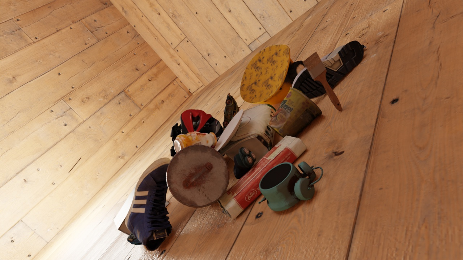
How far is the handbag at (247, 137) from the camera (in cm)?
91.0
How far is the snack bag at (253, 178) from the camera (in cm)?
72.6
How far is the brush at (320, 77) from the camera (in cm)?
73.5
